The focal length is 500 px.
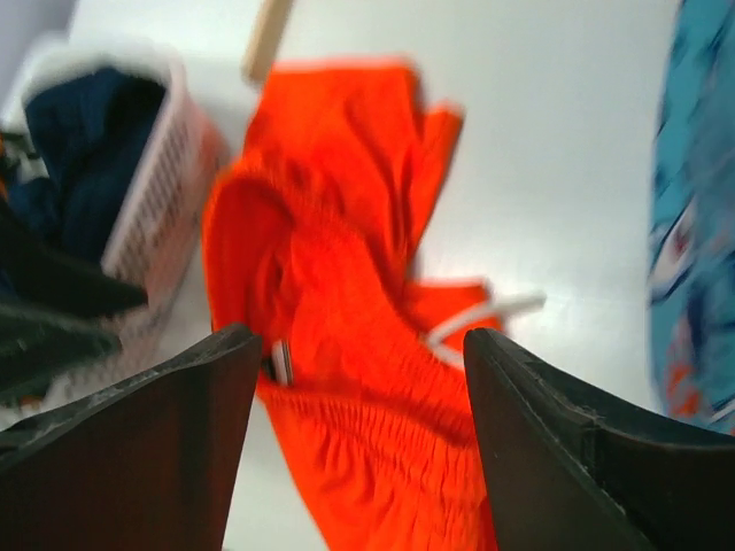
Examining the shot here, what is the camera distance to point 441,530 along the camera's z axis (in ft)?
0.955

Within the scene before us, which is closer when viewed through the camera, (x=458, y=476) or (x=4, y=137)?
(x=458, y=476)

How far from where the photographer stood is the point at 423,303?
0.333 metres

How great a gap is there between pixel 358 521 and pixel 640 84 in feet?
1.108

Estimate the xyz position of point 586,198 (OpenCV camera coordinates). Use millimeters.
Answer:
(142, -50, 320)

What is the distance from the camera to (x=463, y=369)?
0.309 metres

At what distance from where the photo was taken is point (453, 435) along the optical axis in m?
0.300

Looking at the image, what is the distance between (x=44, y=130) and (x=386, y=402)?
0.365m

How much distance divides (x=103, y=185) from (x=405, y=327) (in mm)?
275

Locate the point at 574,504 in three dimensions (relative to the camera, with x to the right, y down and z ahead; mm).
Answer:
(31, 34, 74)

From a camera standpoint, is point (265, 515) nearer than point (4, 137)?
Yes

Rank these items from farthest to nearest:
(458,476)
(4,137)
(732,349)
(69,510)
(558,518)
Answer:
1. (4,137)
2. (458,476)
3. (732,349)
4. (558,518)
5. (69,510)

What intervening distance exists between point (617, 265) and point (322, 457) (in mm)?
232

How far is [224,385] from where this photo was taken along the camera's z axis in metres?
0.116

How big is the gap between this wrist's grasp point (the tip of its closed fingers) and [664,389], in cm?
17.5

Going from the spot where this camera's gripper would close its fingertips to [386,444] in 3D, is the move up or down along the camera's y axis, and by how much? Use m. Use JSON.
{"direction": "down", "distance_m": 0.087}

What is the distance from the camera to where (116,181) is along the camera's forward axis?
15.86 inches

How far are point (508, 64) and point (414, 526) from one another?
324mm

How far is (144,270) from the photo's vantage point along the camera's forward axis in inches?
16.27

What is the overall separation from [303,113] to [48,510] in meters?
0.411

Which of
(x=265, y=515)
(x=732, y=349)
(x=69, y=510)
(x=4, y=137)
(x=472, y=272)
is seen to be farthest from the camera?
(x=4, y=137)

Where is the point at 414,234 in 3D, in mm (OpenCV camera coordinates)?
(35, -30, 368)

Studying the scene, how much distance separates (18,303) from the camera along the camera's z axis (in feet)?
0.832

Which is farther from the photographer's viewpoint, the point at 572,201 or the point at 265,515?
the point at 265,515

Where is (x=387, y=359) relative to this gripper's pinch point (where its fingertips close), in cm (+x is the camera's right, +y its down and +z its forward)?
(1.5, 3.6, 16.7)

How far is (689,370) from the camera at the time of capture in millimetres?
192

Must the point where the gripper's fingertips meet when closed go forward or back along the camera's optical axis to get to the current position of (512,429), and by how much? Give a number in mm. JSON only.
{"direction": "back", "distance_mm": 46}
